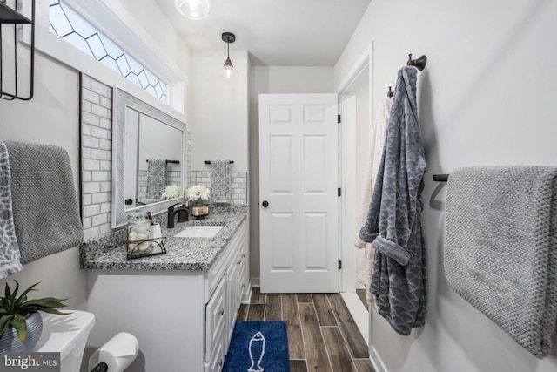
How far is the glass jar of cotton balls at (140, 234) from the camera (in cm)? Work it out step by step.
Endpoints: (139, 211), (139, 255)
Real size ≈ 22.7 cm
Size in the image = 255 - 211 = 44 px
Focal length ≈ 250 px
Depth = focal length * real size / size in the image = 250 * 22.7 / 44 = 129.0 cm
